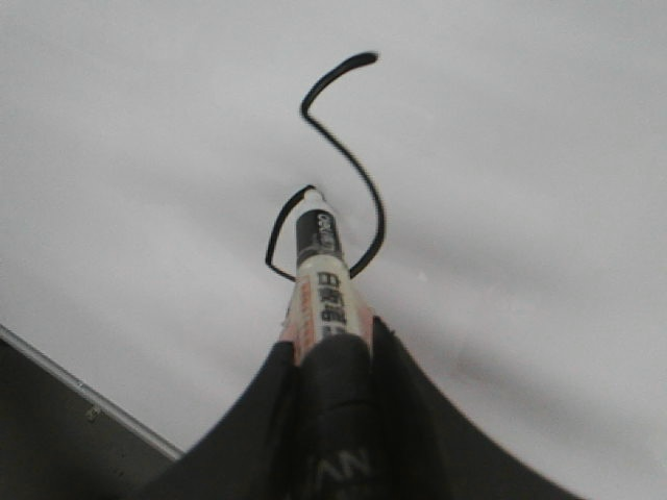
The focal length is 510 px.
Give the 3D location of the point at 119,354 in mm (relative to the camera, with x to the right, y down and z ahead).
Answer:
(-143, 79, 349)

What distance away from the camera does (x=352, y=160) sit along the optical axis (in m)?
0.186

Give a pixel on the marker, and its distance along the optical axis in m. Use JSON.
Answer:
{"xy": [322, 293], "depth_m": 0.125}

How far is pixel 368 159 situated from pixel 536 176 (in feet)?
0.185

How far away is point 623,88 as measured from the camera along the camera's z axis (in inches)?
5.22

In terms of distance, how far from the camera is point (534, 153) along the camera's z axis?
15.1 centimetres

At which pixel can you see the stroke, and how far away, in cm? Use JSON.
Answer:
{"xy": [369, 188], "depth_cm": 18.8}

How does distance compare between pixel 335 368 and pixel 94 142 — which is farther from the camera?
pixel 94 142

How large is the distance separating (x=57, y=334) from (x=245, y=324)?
19.1cm

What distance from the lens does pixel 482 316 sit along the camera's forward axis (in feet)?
0.626

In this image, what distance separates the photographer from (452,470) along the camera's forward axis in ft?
0.213

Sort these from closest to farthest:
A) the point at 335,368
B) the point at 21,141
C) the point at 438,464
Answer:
the point at 438,464 < the point at 335,368 < the point at 21,141

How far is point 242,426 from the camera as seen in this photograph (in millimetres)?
78

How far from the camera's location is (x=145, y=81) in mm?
214

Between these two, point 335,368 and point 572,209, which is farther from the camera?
point 572,209

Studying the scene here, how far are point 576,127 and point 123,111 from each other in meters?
0.183

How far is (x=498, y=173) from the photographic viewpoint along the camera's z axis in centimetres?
15.9

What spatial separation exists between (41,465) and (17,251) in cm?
92.5

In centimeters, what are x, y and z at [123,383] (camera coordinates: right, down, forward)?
(-14.8, 10.4, 36.9)
